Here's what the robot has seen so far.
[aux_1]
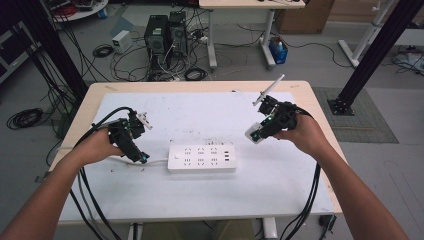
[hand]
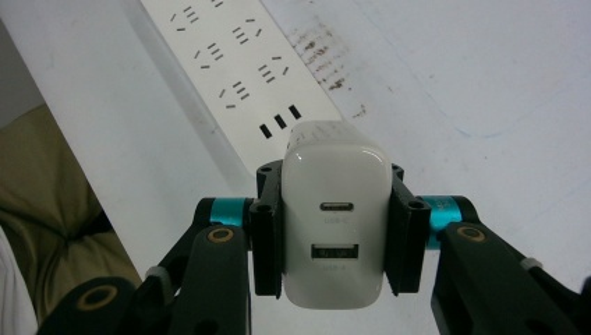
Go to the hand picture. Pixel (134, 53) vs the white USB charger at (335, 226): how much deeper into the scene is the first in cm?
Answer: Just about 20.4 cm.
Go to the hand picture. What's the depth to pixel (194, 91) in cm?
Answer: 28.2 cm or so.
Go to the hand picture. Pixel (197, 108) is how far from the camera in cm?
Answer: Roughly 27.9 cm from the viewpoint.
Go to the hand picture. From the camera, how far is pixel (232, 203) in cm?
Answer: Approximately 8.8 cm.
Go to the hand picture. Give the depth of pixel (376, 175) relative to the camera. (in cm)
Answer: 8.3 cm from the camera.
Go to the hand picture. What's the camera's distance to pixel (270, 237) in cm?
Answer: Close to 7.8 cm.
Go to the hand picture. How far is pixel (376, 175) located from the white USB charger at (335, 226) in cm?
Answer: Roughly 1.9 cm.
